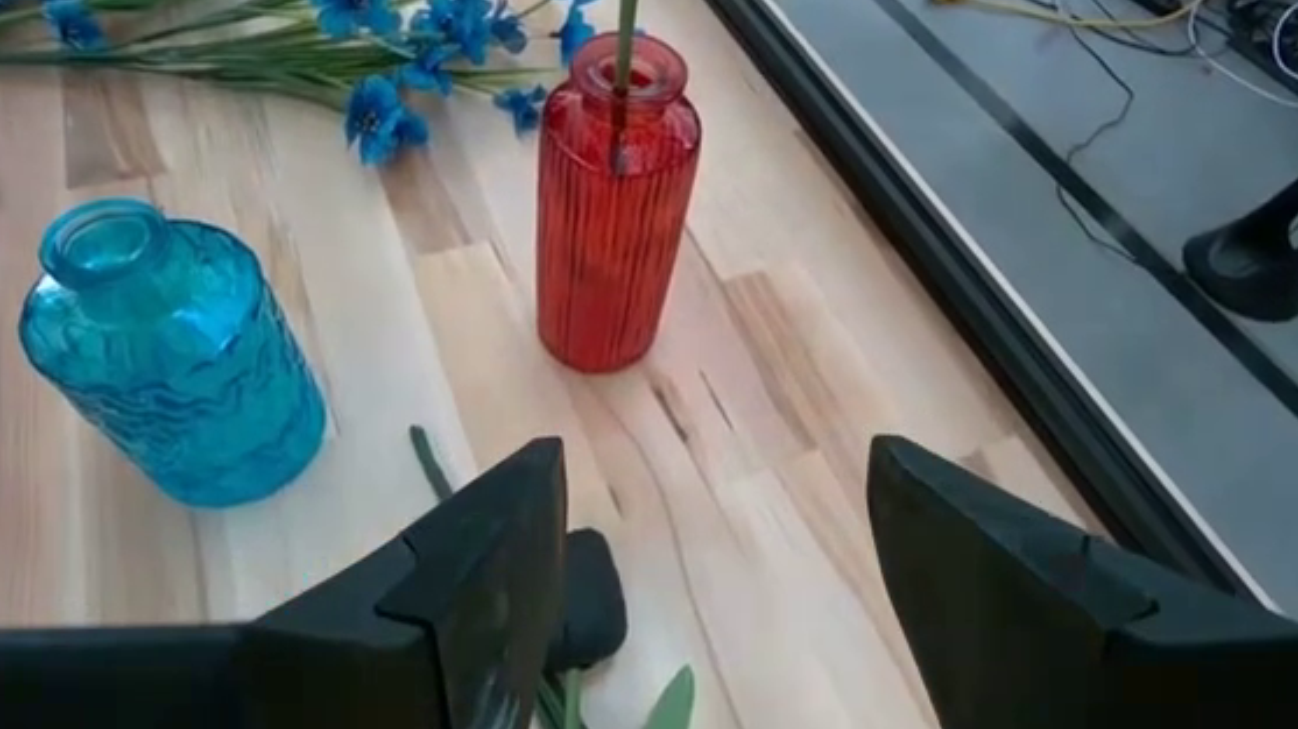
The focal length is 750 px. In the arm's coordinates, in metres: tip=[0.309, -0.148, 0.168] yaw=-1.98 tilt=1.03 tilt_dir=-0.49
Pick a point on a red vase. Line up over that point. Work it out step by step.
Red vase: at (621, 138)
Where the gripper would land: (614, 722)
Gap right in the picture ≈ -0.013 m
Gap up in the picture ≈ 0.145 m
Picture right, in the arm's axes = (cos(yaw), sin(yaw)) = (cos(-1.98), sin(-1.98)) = (-0.398, -0.917)
Picture up, in the arm's axes = (-sin(yaw), cos(yaw)) = (0.917, -0.398)
Move = gap right × picture right + gap up × picture up = -0.013 × (-0.398, -0.917) + 0.145 × (0.917, -0.398) = (0.138, -0.046) m
Goal = tip + move = (0.309, -0.148) + (0.138, -0.046) = (0.447, -0.194) m
Length of the move = √(0.138² + (-0.046)²) = 0.145 m
Lined up to begin with (within 0.02 m)? 0.145 ≥ 0.02, so no
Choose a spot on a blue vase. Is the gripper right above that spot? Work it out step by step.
Blue vase: at (154, 331)
Where the gripper would land: (614, 722)
Gap right in the picture ≈ -0.134 m
Gap up in the picture ≈ 0.074 m
Picture right, in the arm's axes = (cos(yaw), sin(yaw)) = (cos(-1.98), sin(-1.98)) = (-0.398, -0.917)
Picture up, in the arm's axes = (-sin(yaw), cos(yaw)) = (0.917, -0.398)
Move = gap right × picture right + gap up × picture up = -0.134 × (-0.398, -0.917) + 0.074 × (0.917, -0.398) = (0.121, 0.093) m
Goal = tip + move = (0.309, -0.148) + (0.121, 0.093) = (0.430, -0.055) m
Length of the move = √(0.121² + 0.093²) = 0.153 m
Lined up (within 0.02 m)? 0.153 ≥ 0.02, so no
